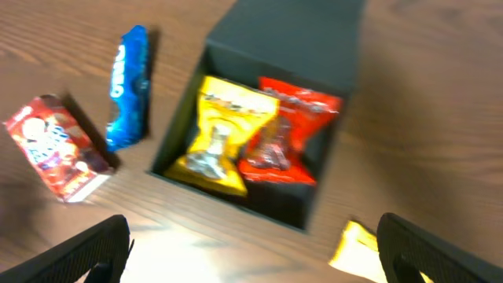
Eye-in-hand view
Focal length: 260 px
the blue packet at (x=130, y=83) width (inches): 2.1
